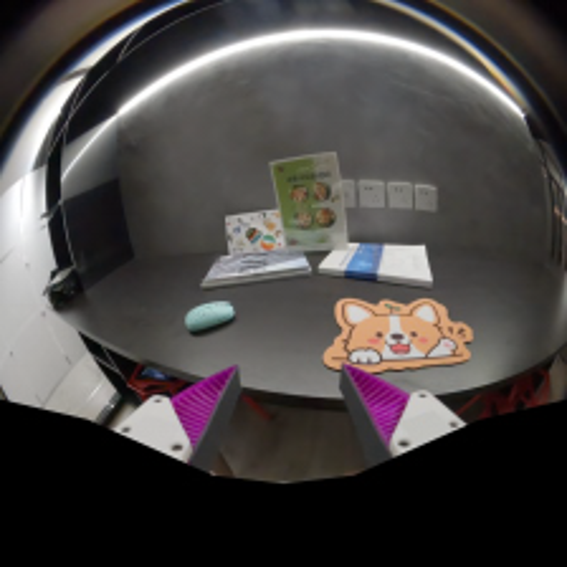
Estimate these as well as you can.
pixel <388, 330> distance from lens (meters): 0.34
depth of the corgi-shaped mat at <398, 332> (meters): 0.33
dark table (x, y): <279, 325>
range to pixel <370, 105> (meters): 0.52
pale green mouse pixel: <211, 317>
